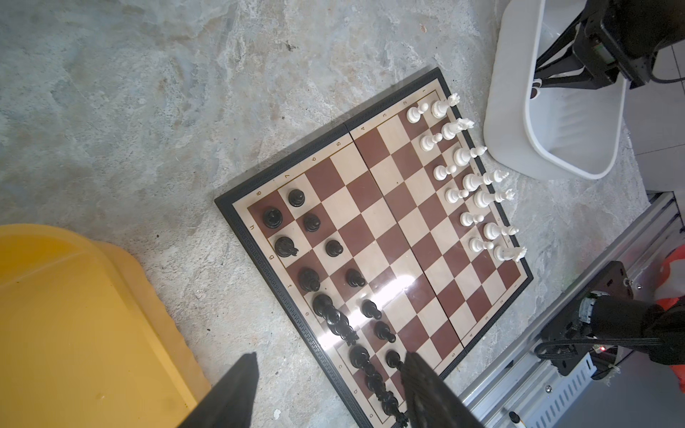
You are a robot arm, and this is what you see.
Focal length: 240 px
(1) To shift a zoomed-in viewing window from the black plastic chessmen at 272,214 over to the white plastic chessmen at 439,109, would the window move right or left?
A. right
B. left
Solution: A
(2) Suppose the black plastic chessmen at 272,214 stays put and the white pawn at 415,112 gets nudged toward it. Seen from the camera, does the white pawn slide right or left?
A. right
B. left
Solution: B
